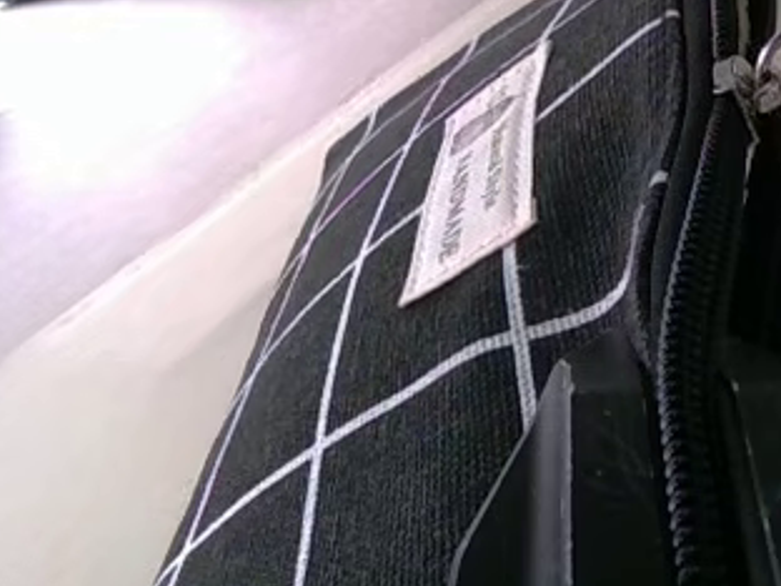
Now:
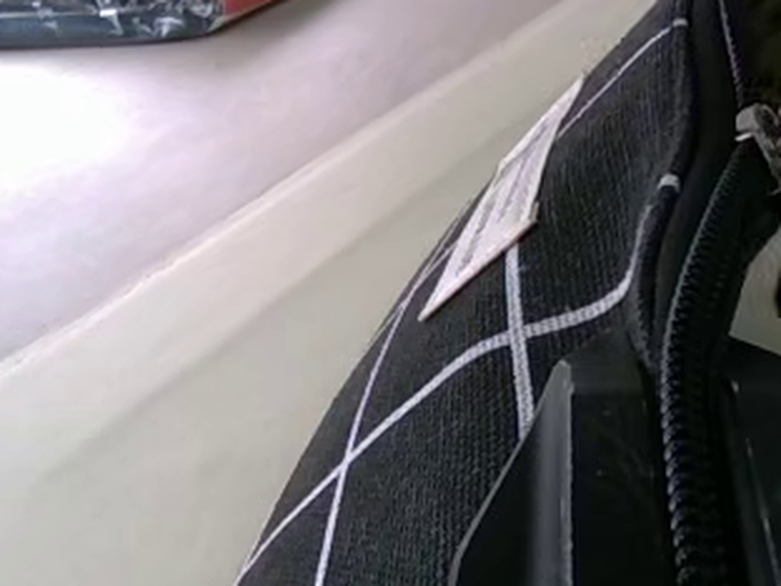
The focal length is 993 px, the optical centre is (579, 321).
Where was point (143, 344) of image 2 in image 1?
[245, 247]
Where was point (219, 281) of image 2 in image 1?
[311, 184]
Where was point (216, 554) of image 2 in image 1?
hidden
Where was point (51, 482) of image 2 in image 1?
[170, 377]
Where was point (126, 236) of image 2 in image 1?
[219, 151]
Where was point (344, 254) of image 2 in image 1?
hidden
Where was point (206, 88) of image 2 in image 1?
[283, 8]
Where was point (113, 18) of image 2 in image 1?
out of view
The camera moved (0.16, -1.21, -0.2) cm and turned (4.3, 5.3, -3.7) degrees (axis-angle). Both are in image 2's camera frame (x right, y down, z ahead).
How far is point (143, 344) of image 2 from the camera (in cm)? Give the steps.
In image 1: (245, 247)
Lens distortion: small
With the camera's turn undone = (245, 247) rotated by (-4.3, -5.3, 3.7) degrees = (144, 295)
Disparity in y = 295 - 344 = -49 px
Pixels from centre = 295 - 321 = -26 px
Depth = (focal length × move down - pixels from centre × move ahead) / disparity = (993 × (-1.21) - (-26) × (-0.2)) / (-49) = (-1201.53 - 5.2) / (-49) = -1206.73 / (-49) = 24.6 cm
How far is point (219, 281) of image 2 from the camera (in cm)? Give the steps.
In image 1: (311, 184)
Lens distortion: small
With the camera's turn undone = (311, 184) rotated by (-4.3, -5.3, 3.7) degrees = (220, 236)
Disparity in y = 236 - 281 = -45 px
Pixels from centre = 236 - 321 = -85 px
Depth = (focal length × move down - pixels from centre × move ahead) / disparity = (993 × (-1.21) - (-85) × (-0.2)) / (-45) = (-1201.53 - 17) / (-45) = -1218.53 / (-45) = 27.1 cm
